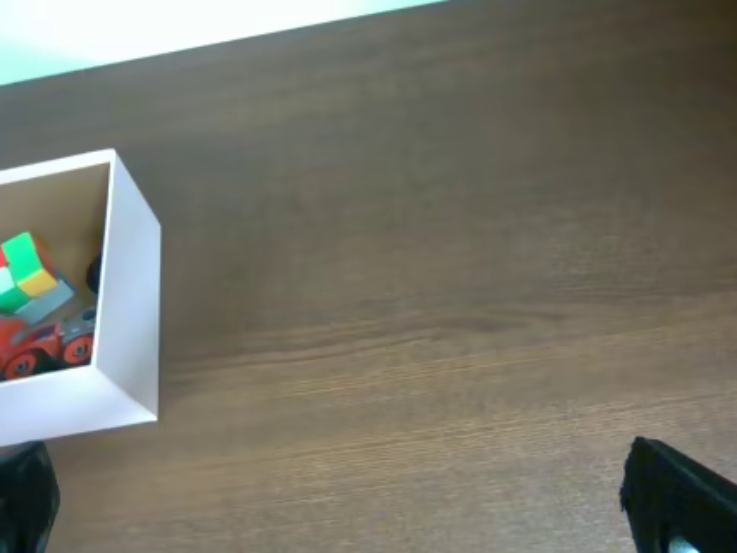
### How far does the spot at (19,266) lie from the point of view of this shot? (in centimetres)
43.2 cm

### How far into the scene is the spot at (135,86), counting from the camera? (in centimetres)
61.4 cm

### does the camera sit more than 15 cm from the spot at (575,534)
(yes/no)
yes

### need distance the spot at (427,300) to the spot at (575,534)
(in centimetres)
18.7 cm

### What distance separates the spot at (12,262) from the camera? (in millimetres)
433 mm

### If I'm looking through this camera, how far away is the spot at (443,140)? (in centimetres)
53.8 cm

